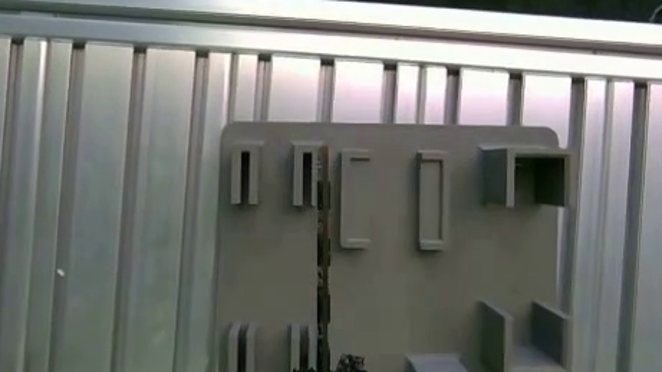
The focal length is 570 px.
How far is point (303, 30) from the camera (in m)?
0.360
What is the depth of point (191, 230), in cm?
35.6
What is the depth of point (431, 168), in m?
0.342
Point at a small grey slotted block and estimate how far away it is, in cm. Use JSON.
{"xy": [543, 355], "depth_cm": 32.8}
